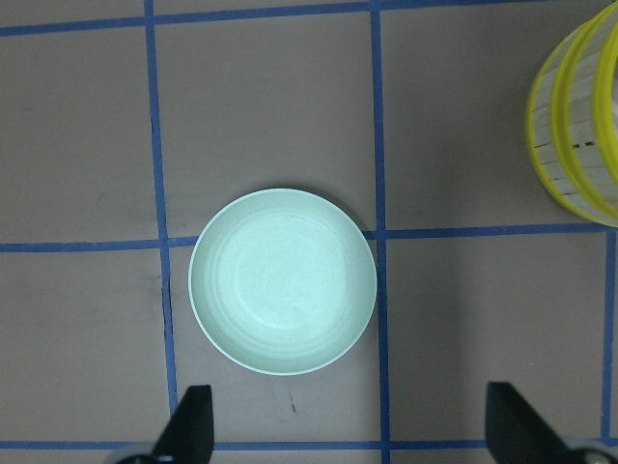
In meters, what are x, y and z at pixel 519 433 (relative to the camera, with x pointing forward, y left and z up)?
(0.124, -0.057, -0.056)

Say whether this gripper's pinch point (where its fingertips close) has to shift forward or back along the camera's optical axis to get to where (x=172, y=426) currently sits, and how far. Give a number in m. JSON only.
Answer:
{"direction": "back", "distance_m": 0.040}

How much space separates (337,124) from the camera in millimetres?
481

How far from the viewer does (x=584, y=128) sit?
36.8 centimetres

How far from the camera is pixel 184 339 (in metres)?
0.509

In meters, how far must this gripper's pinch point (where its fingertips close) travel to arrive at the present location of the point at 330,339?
0.336

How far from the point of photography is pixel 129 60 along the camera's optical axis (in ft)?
1.596

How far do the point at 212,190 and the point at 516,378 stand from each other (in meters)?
0.394

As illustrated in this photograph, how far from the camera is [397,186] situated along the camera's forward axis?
483 millimetres

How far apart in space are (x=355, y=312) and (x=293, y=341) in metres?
0.078

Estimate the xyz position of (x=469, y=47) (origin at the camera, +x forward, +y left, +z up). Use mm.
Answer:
(466, -163, 191)

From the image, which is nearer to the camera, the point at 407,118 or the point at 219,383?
the point at 407,118

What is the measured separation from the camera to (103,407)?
52.2 cm

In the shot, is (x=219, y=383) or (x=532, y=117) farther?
(x=219, y=383)

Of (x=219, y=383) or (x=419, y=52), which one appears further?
(x=219, y=383)

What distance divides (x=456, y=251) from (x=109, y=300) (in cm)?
39.3

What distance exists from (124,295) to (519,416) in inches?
18.58

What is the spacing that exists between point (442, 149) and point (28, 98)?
460 mm

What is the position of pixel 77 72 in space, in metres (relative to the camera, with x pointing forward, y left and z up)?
(0.491, 0.259, 0.175)

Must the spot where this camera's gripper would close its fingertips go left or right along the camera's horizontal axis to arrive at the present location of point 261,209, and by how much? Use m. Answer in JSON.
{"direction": "left", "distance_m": 0.068}

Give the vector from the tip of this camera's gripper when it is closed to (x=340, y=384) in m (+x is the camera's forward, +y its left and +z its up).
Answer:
(0.343, -0.019, -0.114)

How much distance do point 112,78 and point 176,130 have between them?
9.0cm

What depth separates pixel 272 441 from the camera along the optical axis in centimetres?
51.4

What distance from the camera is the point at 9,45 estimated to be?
493 millimetres

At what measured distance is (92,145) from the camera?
0.497m
